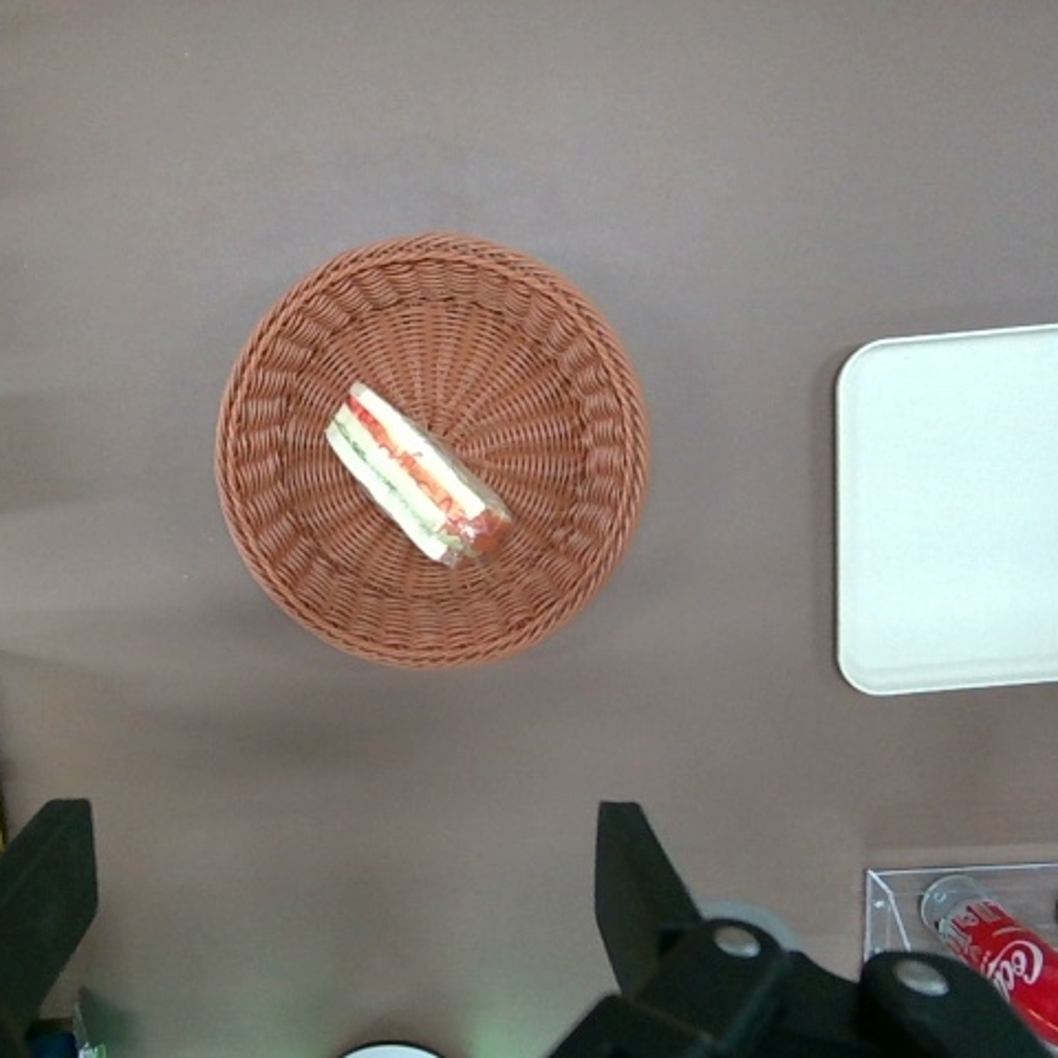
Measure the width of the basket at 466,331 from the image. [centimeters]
29.1 centimeters
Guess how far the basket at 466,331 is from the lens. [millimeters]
603 millimeters
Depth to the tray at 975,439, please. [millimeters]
618 millimeters
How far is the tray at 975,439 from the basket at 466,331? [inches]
14.9 inches
